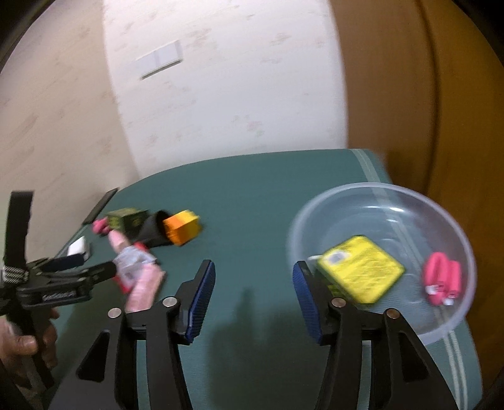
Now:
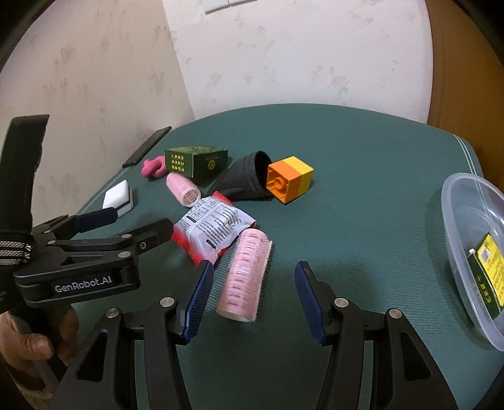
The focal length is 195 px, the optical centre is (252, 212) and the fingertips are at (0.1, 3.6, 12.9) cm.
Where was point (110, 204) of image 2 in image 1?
[72, 255]
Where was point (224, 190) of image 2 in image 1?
[141, 240]
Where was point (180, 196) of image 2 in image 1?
[115, 247]
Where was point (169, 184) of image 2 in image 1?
[110, 239]
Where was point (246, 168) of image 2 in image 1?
[151, 224]
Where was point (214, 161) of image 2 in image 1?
[138, 219]
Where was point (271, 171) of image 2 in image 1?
[166, 224]
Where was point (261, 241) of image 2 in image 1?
[154, 271]
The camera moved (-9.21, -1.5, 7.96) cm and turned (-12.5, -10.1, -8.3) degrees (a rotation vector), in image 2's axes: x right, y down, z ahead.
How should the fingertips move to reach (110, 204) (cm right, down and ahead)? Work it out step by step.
Same point in image 1: (72, 255)
Lens distortion: too large to triangulate
Depth ≈ 22.1 cm
Right of the camera ≈ -20.1 cm
Down from the camera ≈ -1.2 cm
From the fingertips = (right, down, depth) − fingertips = (-20.1, -1.2, 22.1) − (0.1, 3.6, 12.9) = (-20.2, -4.8, 9.2) cm
Between the fingers? no
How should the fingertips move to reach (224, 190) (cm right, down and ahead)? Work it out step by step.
Same point in image 1: (141, 240)
Lens distortion: too large to triangulate
Depth ≈ 21.5 cm
Right of the camera = (x − centre x) × depth / focal length = (224 − 252) × 21.5 / 195 = -3.1 cm
Down from the camera = (y − centre y) × depth / focal length = (190 − 212) × 21.5 / 195 = -2.4 cm
From the fingertips = (right, down, depth) − fingertips = (-3.1, -2.4, 21.5) − (0.1, 3.6, 12.9) = (-3.2, -6.0, 8.6) cm
Between the fingers? no
